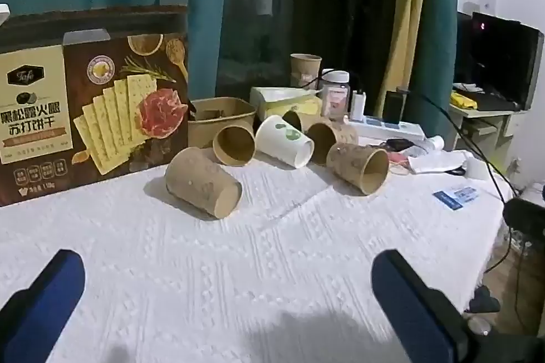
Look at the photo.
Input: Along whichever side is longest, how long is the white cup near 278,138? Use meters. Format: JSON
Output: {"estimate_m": 0.103}
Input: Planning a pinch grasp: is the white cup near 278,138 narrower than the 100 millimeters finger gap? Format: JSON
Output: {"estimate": true}
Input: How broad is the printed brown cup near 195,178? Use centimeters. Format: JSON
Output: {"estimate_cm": 6.1}
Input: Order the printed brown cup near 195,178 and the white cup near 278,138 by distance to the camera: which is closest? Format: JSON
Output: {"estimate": "printed brown cup"}
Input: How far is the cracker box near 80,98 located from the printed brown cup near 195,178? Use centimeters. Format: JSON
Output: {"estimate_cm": 19.8}
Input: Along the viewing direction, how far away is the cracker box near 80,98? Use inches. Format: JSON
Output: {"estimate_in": 17.5}
